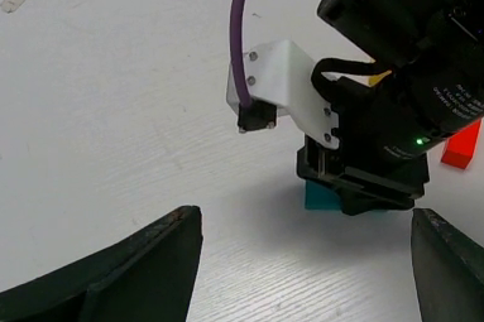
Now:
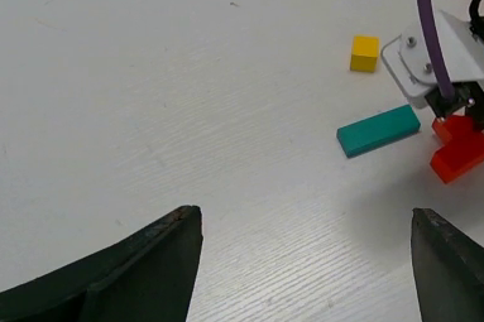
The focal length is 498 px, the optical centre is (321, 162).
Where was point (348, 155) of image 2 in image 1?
hidden
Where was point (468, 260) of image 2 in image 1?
on the gripper
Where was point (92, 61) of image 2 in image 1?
[116, 63]
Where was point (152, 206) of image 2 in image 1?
[167, 207]
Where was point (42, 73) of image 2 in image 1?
[67, 73]
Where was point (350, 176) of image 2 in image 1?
hidden
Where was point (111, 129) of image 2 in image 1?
[132, 130]
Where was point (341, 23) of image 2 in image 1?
hidden
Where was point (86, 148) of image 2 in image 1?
[106, 147]
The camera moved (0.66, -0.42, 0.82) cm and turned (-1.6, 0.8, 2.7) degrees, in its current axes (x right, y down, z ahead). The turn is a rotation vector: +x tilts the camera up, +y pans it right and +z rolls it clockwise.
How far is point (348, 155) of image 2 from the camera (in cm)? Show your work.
In image 1: hidden, so can't triangulate
Estimated depth ≈ 45.4 cm
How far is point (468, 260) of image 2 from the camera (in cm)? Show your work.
In image 1: it moves with the camera, so can't triangulate
Estimated depth ≈ 9.9 cm
